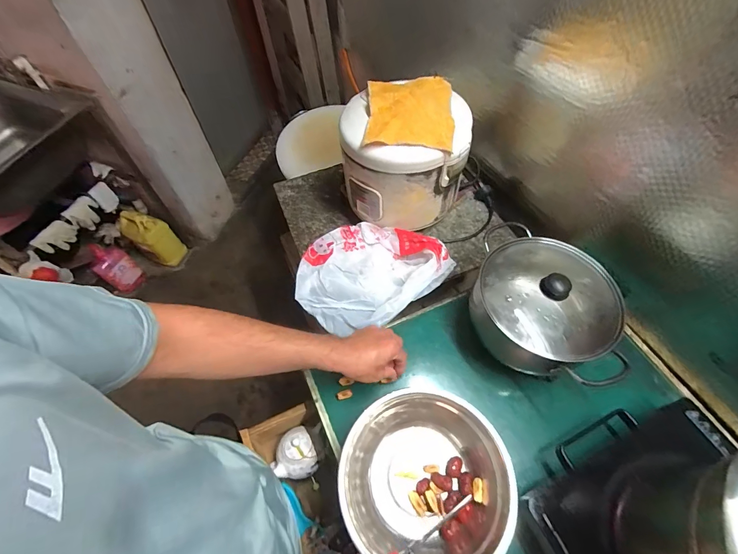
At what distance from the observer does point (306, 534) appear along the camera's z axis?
614mm

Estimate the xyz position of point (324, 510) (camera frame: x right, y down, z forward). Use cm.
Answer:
(-8.2, 43.2, 64.1)

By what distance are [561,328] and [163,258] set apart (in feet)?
5.75

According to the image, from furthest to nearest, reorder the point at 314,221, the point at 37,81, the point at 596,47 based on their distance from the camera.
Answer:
the point at 37,81, the point at 314,221, the point at 596,47

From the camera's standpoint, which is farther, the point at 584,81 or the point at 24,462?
the point at 584,81

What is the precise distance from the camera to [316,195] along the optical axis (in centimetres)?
90.4

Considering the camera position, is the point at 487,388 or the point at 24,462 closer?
the point at 24,462

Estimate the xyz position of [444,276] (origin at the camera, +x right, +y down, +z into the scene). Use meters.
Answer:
(0.158, -0.002, 0.725)

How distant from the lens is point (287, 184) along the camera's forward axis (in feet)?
3.05

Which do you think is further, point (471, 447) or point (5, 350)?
point (471, 447)

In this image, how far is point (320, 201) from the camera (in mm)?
889

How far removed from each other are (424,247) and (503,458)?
395mm

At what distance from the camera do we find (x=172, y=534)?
0.803 feet

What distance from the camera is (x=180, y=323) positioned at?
1.272ft

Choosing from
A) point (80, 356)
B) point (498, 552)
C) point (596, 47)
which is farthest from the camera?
point (596, 47)

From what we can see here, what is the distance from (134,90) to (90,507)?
4.801 ft

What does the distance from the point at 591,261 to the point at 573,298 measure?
82mm

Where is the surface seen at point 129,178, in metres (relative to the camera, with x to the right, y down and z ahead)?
(-1.041, -0.427, 1.504)

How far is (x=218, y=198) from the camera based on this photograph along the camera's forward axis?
1.79 metres

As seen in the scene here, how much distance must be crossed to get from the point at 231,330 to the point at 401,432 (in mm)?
311

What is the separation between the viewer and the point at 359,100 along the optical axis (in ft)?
2.30

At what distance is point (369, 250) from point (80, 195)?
4.783 feet

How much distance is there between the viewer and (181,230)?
1739 mm
